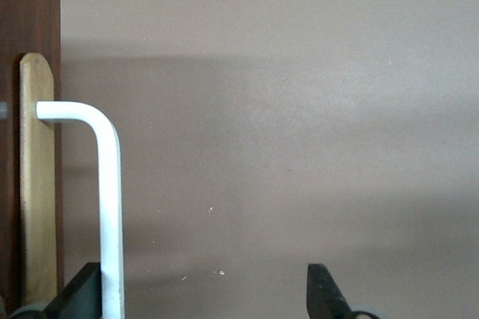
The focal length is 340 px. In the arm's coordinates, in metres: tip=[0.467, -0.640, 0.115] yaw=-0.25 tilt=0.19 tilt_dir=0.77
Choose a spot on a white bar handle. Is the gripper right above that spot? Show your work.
White bar handle: at (48, 111)
Where the gripper would land: (203, 237)
Offset right in the image ≈ -0.068 m
Offset up in the image ≈ 0.081 m
Image right, in the arm's axes = (cos(yaw), sin(yaw)) = (cos(-0.25), sin(-0.25)) = (0.969, -0.247)
Image up, in the arm's axes = (-sin(yaw), cos(yaw)) = (0.247, 0.969)
Move = offset right × image right + offset up × image up = -0.068 × (0.969, -0.247) + 0.081 × (0.247, 0.969) = (-0.046, 0.095) m
New position = tip + move = (0.467, -0.640) + (-0.046, 0.095) = (0.421, -0.545) m
Distance to move = √((-0.046)² + 0.095²) = 0.106 m
Lined up (within 0.02 m)? 0.106 ≥ 0.02, so no
